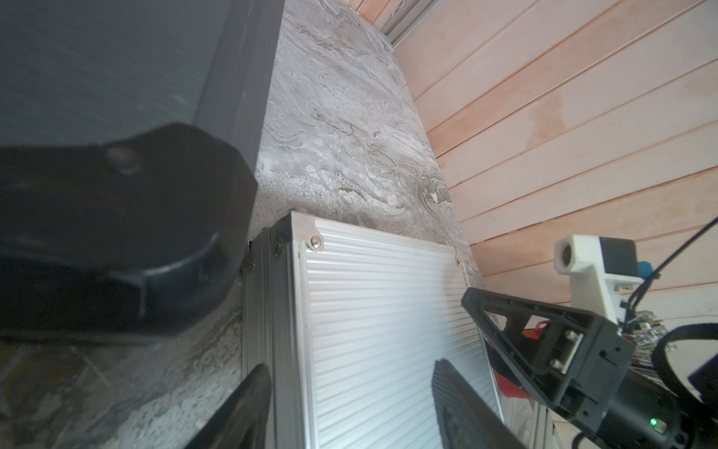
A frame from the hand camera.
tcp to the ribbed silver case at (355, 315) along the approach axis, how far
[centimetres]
4.1 cm

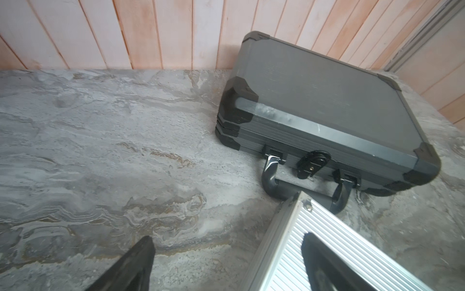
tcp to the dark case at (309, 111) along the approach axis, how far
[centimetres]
14.9 cm

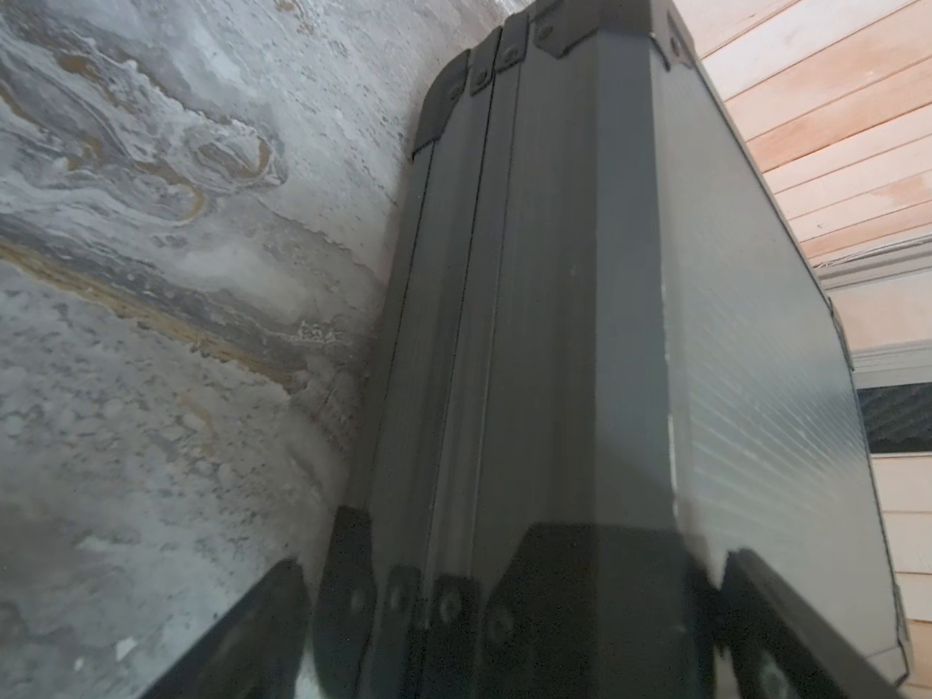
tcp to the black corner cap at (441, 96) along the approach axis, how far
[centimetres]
13.8 cm

